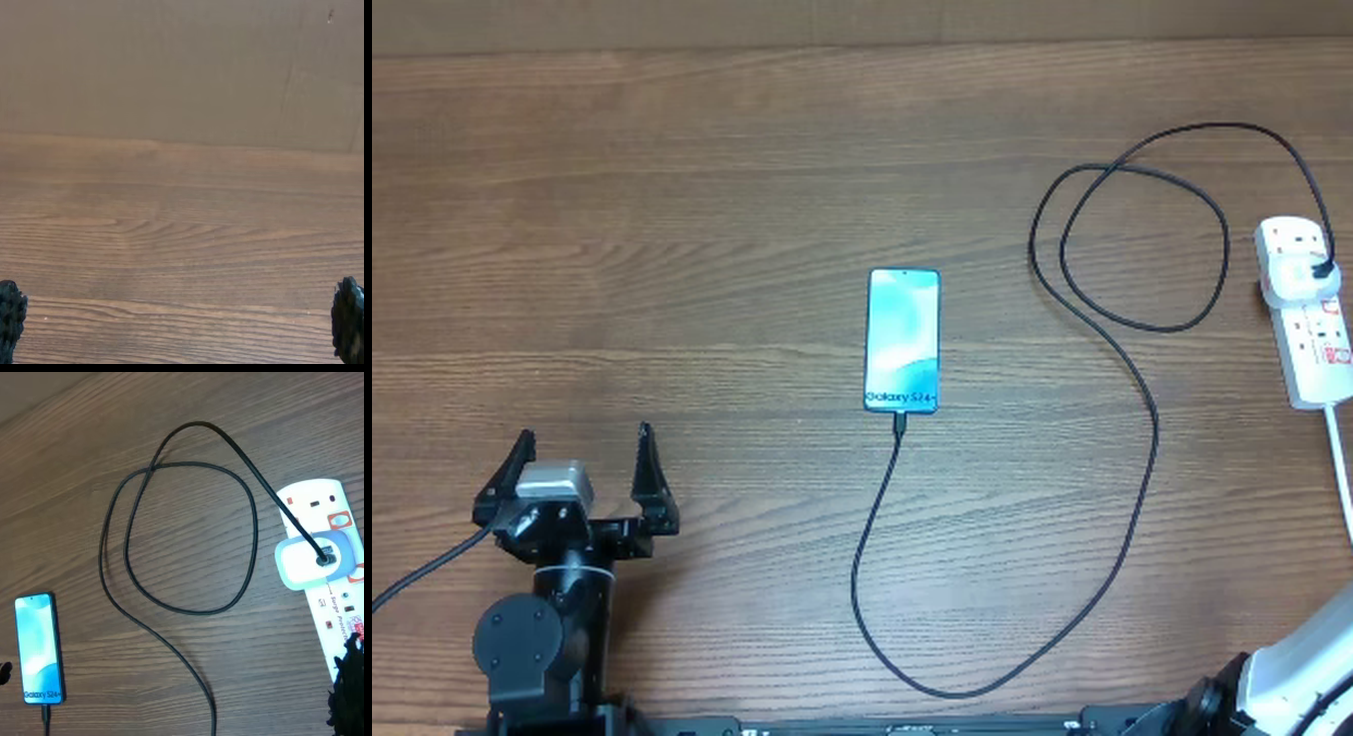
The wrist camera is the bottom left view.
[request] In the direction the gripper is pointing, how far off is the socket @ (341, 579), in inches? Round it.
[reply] About 9 in.
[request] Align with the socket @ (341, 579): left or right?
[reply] Right.
